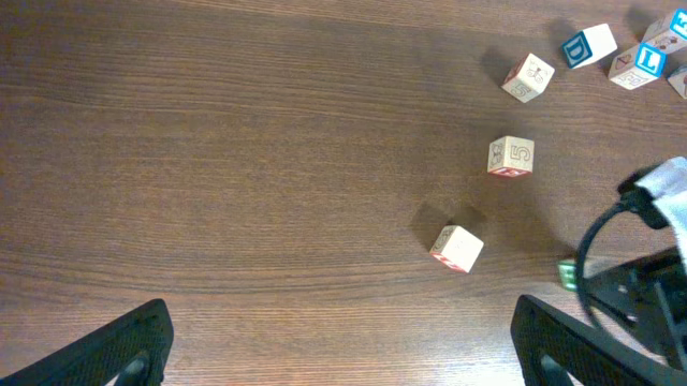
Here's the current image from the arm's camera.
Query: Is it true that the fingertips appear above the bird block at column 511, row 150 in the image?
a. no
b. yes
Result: a
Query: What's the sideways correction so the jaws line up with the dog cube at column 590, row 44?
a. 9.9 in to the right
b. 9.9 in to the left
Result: a
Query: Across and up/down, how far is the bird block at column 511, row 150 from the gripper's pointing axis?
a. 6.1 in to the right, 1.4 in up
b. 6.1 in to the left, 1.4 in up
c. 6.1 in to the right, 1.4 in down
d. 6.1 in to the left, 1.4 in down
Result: c
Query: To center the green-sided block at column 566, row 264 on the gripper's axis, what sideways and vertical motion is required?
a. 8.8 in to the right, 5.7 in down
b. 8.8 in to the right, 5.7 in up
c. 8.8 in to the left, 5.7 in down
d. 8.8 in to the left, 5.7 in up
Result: a
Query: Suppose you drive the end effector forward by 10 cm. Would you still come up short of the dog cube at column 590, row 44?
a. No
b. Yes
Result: b
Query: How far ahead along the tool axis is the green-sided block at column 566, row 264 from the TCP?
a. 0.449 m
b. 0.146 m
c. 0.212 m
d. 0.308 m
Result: c
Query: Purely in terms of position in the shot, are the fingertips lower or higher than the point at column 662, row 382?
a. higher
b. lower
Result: a
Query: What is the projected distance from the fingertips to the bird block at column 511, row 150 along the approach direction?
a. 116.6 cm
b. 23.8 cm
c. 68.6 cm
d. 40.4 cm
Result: b
